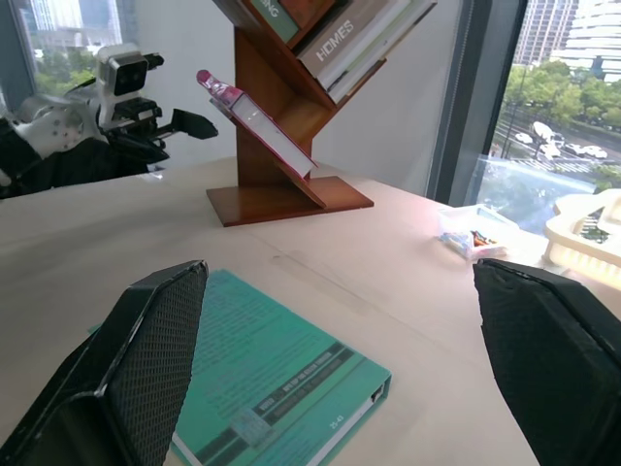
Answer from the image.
1. Depth check: which is nearer the camera, the point at (154, 58) or the point at (176, 332)?
The point at (176, 332)
2. What's the distance from my viewpoint to the book at (257, 116) (metres)? No need to be exact.
0.51 metres
